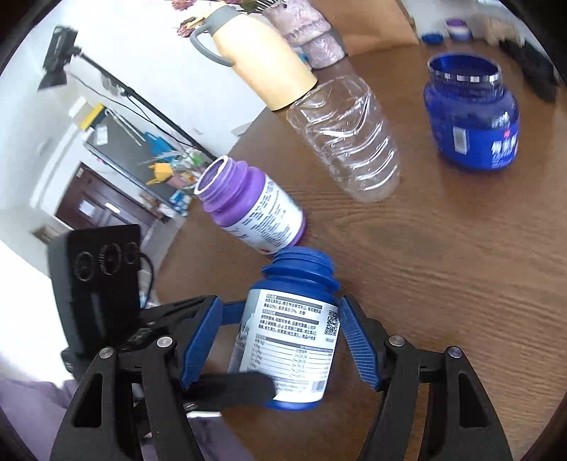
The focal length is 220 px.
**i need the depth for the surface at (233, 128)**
Approximately 120.4 cm.

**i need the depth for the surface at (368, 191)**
Approximately 16.7 cm.

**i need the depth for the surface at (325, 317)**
Approximately 11.5 cm.

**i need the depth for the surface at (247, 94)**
Approximately 85.4 cm.

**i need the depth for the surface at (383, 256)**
Approximately 15.3 cm.

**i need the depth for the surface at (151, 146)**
Approximately 211.0 cm.

